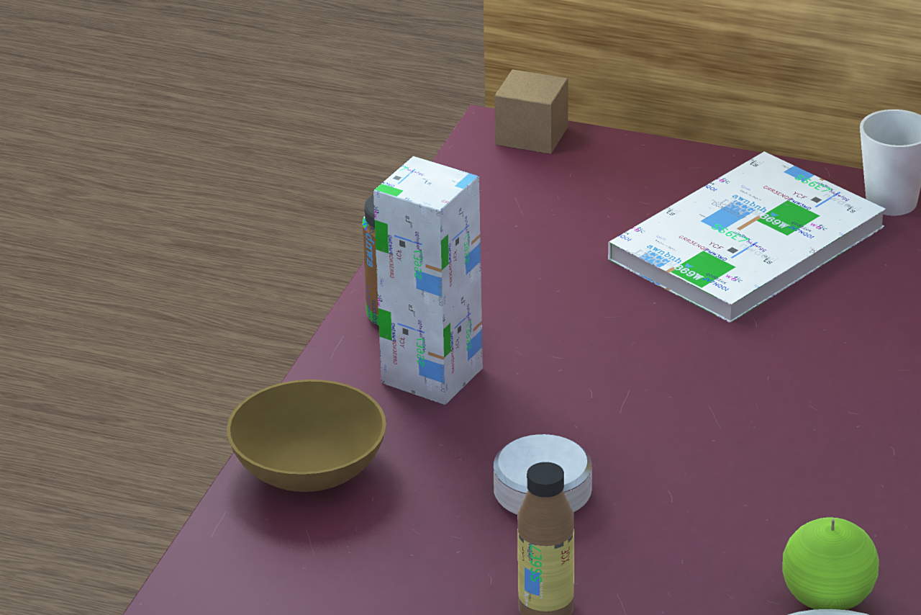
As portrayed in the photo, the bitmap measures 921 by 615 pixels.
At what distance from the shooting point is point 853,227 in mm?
3044

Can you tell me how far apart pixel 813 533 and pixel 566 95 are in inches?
30.84

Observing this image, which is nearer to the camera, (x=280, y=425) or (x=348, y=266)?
(x=280, y=425)

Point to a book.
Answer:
[746,236]

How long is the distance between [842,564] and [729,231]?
0.563m

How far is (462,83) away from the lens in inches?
185.53

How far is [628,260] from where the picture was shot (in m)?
3.026

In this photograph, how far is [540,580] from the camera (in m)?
2.570

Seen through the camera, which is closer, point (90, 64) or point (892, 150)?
point (892, 150)

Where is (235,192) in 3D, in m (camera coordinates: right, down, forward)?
(-0.319, -0.163, 4.472)

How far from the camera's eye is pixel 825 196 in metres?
3.092

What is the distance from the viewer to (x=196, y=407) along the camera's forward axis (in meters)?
4.045

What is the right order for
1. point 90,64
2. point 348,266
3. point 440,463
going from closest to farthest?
point 440,463, point 348,266, point 90,64

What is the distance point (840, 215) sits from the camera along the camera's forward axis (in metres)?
3.063

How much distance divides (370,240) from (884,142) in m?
0.554

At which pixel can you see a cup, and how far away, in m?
[892,159], 3.054 m

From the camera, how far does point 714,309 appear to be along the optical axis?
9.725 feet

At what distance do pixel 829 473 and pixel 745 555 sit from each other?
13.9 cm

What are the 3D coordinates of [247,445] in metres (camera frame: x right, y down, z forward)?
(-0.187, 0.121, 2.778)
